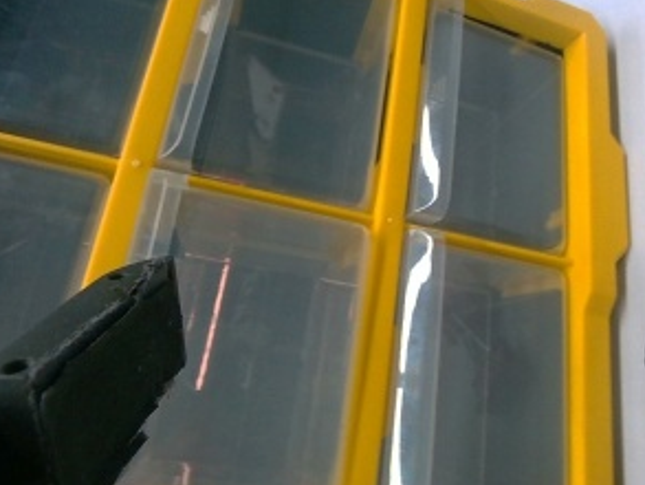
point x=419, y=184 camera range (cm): 19
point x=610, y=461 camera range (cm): 18
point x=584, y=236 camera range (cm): 20
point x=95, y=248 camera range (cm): 17
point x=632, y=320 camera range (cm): 20
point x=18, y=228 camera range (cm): 17
